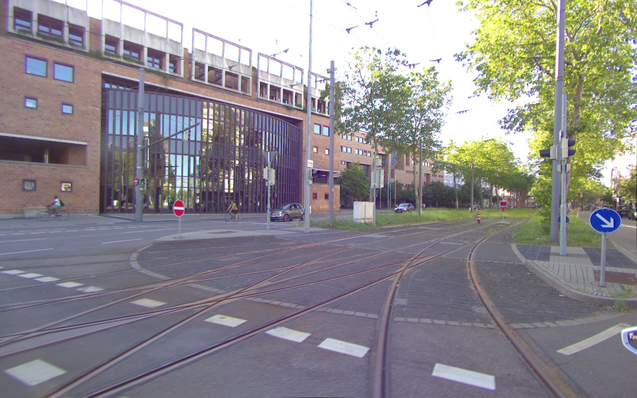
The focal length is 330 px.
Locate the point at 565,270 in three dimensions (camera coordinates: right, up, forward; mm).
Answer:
(4431, -1205, 5907)

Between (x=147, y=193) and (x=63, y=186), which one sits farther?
(x=147, y=193)

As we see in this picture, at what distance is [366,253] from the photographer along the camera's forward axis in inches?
327

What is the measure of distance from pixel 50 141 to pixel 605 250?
123ft

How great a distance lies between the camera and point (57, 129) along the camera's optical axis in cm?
2840

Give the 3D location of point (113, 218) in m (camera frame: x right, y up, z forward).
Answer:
(-16.51, -1.30, 25.97)

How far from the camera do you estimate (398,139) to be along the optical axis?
3093 cm

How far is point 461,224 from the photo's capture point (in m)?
18.9

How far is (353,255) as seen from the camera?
823 cm

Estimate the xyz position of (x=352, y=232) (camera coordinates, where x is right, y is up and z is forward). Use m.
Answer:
(1.35, -1.29, 14.04)

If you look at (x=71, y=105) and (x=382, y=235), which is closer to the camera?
(x=382, y=235)

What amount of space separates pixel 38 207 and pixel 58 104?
30.3 ft

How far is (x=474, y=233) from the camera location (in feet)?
45.5

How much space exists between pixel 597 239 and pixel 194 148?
107 feet

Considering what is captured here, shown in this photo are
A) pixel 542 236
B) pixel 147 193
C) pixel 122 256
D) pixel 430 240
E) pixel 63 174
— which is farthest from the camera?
pixel 147 193

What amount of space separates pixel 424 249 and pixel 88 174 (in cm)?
3204

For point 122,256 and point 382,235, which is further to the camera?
point 382,235

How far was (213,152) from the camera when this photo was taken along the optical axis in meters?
34.9

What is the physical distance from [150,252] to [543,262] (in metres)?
9.24

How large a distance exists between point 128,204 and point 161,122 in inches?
328

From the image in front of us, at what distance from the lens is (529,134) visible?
41742mm

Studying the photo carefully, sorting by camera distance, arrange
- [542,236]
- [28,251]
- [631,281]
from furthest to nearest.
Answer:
1. [542,236]
2. [28,251]
3. [631,281]

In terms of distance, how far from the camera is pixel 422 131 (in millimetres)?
36279
